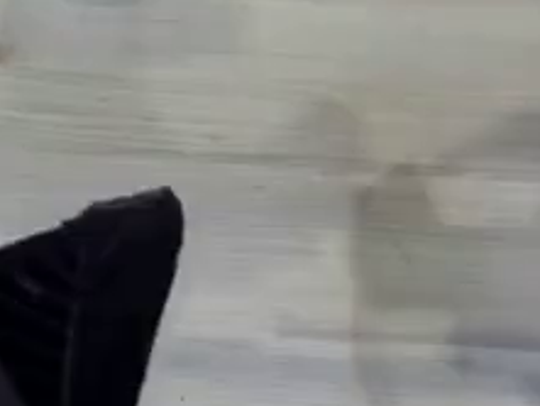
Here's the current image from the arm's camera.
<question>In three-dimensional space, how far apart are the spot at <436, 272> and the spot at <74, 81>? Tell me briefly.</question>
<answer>Approximately 22.1 centimeters.</answer>
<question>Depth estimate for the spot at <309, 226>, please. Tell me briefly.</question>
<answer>About 48.0 centimeters from the camera.</answer>
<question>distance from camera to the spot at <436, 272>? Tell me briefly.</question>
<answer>About 46.9 centimeters from the camera.</answer>
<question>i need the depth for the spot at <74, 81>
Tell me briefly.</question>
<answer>Estimated at 50.0 centimeters.</answer>
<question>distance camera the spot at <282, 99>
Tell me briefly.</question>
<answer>That's 48.1 centimeters.</answer>
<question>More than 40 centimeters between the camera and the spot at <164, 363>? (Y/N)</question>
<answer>Y.</answer>
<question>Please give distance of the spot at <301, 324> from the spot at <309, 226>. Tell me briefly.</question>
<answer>approx 5.2 centimeters</answer>
